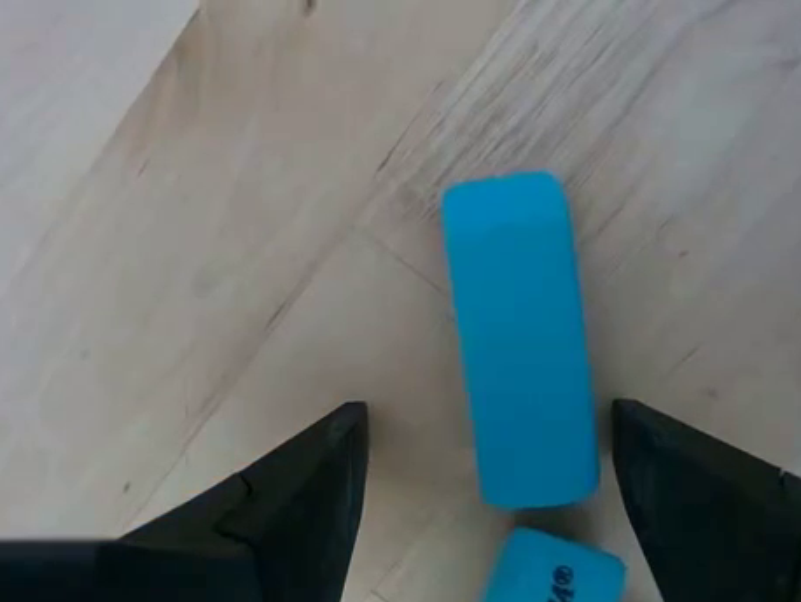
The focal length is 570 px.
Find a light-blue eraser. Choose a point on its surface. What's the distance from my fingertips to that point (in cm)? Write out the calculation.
Where the fingertips would meet: at (487, 419), depth: about 11.0 cm
Light-blue eraser: at (506, 217), depth: about 8.6 cm
Ahead = object depth - fingertip depth = 8.6 - 11.0 = -2.4 cm
Right of the fingertips: about 0.1 cm
Down from the fingertips: about -3.5 cm
Straight-line distance = sqrt(ahead^2 + right^2 + down^2) = sqrt((-2.4)^2 + 0.1^2 + (-3.5)^2) = 4.2 cm
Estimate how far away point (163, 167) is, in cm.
9.8
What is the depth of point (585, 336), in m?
0.090
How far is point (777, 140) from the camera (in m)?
0.095
